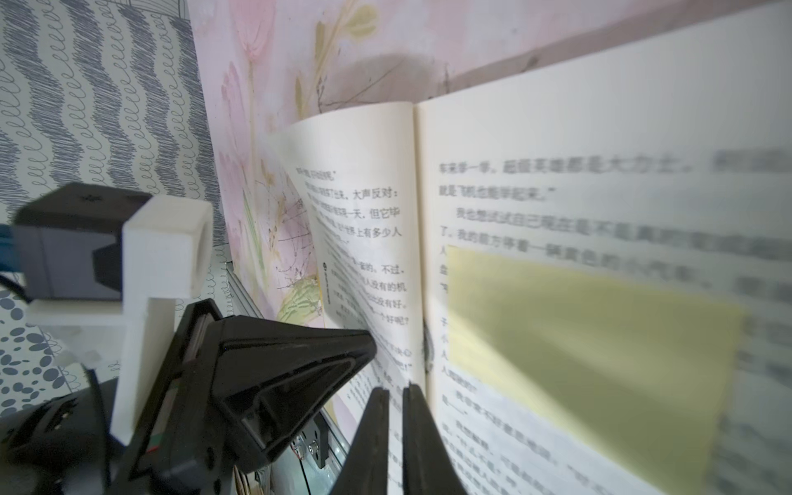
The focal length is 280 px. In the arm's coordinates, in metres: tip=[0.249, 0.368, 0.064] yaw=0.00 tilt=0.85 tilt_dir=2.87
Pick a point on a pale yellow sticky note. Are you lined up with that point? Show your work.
Pale yellow sticky note: pixel (611, 353)
Going straight down, the gripper lands at: (460, 351)
Offset right in the image: about 0.049 m
Offset up in the image: about 0.026 m
Image right, in the arm's axes = (cos(yaw), sin(yaw)) = (cos(0.00), sin(0.00)) = (1.000, 0.000)
Image up, in the arm's axes = (-sin(yaw), cos(yaw)) = (0.000, 1.000)
Move = offset right * image right + offset up * image up = 0.049 * (1.000, 0.000) + 0.026 * (0.000, 1.000) = (0.049, 0.026) m
Goal = tip + move = (0.249, 0.368) + (0.049, 0.026) = (0.298, 0.394) m
Distance to move = sqrt(0.049^2 + 0.026^2) = 0.055 m
Lined up (within 0.02 m)? 0.055 >= 0.02, so no
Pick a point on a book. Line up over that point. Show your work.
Book: pixel (551, 227)
Going straight down, the gripper lands at: (460, 351)
Offset right in the image: about 0.031 m
Offset up in the image: about 0.057 m
Image right, in the arm's axes = (cos(yaw), sin(yaw)) = (cos(0.00), sin(0.00)) = (1.000, 0.000)
Image up, in the arm's axes = (-sin(yaw), cos(yaw)) = (0.000, 1.000)
Move = offset right * image right + offset up * image up = 0.031 * (1.000, 0.000) + 0.057 * (0.000, 1.000) = (0.031, 0.057) m
Goal = tip + move = (0.249, 0.368) + (0.031, 0.057) = (0.280, 0.425) m
Distance to move = sqrt(0.031^2 + 0.057^2) = 0.065 m
Lined up before moving (within 0.02 m)? 0.065 >= 0.02, so no
